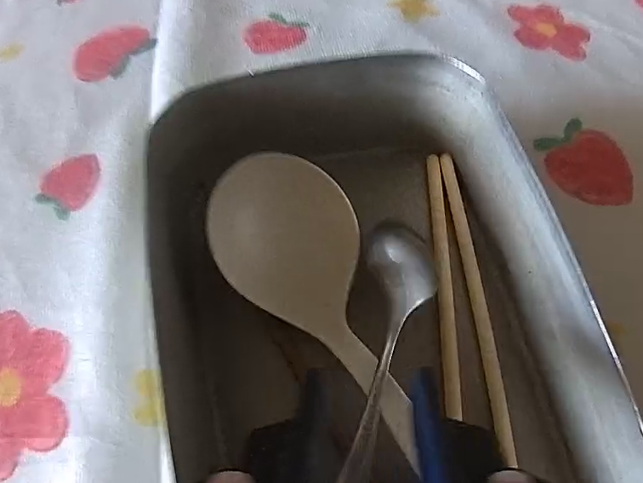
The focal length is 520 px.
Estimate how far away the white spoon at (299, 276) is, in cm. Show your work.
True size: about 4.9 cm
Opposite edges: (270, 314), (353, 209)
Apparent size = sqrt((353 - 270)^2 + (314 - 209)^2) = 134 px
Depth = focal length * true size / apparent size = 520 * 4.9 / 134 = 19.0 cm
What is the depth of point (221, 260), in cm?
16.9
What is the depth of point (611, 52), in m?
0.281
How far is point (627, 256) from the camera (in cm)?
21.1
